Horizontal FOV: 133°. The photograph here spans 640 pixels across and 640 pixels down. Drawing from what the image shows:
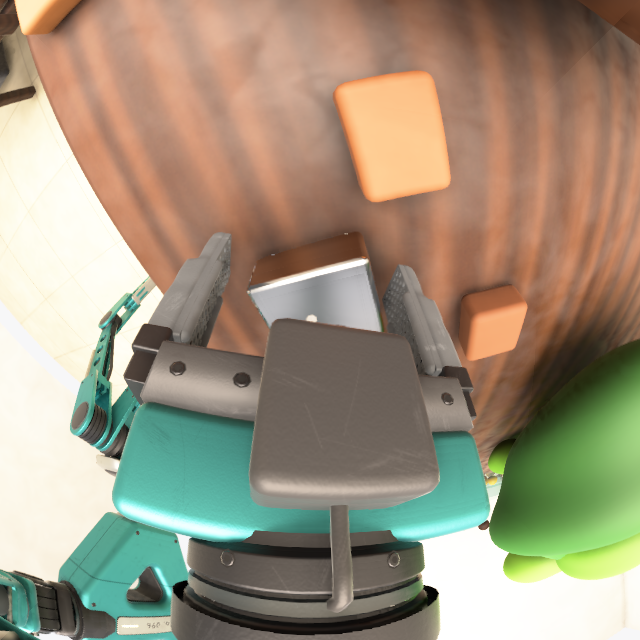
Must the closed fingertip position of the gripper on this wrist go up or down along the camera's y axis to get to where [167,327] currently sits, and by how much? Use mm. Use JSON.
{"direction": "down", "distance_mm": 33}

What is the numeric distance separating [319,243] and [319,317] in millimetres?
44

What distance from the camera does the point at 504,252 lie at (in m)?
0.163

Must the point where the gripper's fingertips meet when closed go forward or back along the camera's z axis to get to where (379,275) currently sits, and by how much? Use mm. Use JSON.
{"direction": "forward", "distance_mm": 26}

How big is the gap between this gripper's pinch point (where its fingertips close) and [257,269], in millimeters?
33

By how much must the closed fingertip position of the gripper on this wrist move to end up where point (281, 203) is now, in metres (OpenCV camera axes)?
(-0.018, -0.036, -0.009)

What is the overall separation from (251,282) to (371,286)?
0.066 m

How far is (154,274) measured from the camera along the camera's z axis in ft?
0.585

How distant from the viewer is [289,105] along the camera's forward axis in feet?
0.353

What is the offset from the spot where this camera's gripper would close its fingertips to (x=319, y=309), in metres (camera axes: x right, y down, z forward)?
(0.004, 0.024, 0.001)

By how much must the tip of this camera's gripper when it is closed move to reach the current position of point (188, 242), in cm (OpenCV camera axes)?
(-8.2, -2.1, 0.7)

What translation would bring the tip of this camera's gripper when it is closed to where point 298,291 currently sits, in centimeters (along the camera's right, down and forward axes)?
(-0.7, 1.5, -0.8)

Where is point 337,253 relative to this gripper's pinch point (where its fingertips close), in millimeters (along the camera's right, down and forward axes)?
(14, -5, -12)

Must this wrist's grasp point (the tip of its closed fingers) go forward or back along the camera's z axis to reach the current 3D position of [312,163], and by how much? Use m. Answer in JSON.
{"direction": "back", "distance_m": 0.025}

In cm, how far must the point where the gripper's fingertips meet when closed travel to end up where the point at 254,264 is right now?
4.4

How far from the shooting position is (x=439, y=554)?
1406 mm

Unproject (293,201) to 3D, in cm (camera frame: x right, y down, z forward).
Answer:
(-1.5, -6.7, 14.6)

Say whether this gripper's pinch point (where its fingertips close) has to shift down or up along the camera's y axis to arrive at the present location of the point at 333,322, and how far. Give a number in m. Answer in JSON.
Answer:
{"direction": "down", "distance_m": 0.032}

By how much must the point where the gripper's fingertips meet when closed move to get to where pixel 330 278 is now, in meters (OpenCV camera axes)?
(0.010, 0.009, -0.014)

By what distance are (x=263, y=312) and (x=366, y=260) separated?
6.6 cm
